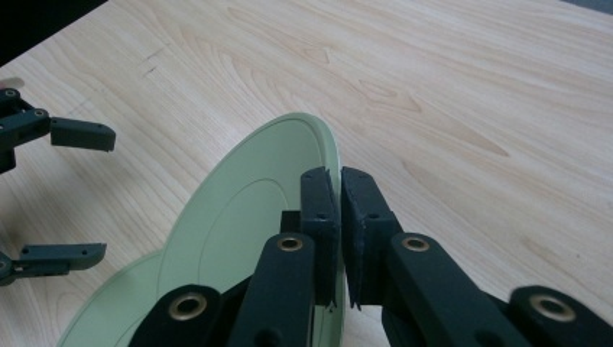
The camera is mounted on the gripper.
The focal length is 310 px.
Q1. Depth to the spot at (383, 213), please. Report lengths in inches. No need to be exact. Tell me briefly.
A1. Roughly 3 inches from the viewpoint.

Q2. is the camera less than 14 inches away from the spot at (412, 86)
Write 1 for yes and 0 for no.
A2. 1

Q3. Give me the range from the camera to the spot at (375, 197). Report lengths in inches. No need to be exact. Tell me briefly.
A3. Roughly 4 inches.

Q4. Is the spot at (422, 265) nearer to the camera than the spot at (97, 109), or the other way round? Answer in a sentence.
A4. It looks like the spot at (422, 265) is nearer.

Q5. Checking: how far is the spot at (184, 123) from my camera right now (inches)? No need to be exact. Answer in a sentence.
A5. That's 11 inches.

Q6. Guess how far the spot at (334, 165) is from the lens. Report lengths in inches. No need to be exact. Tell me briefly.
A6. Depth: 5 inches.

